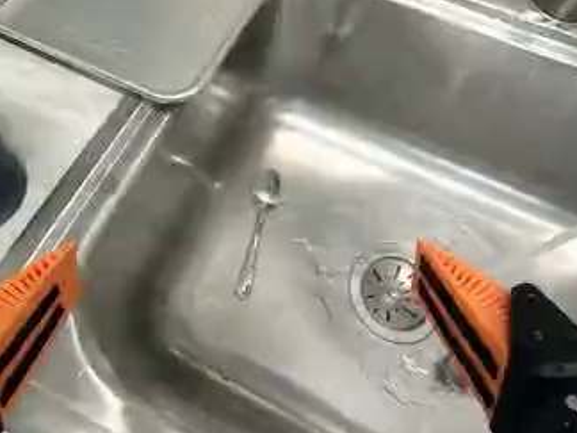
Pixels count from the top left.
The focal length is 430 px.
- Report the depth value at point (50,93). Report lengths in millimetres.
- Approx. 326 millimetres
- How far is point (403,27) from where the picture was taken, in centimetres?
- Approx. 42.8 centimetres
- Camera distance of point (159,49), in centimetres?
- Approx. 34.3 centimetres
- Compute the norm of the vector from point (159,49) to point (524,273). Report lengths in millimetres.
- Approx. 487 millimetres
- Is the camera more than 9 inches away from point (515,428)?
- No
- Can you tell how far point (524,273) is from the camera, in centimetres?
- Approx. 55.1 centimetres
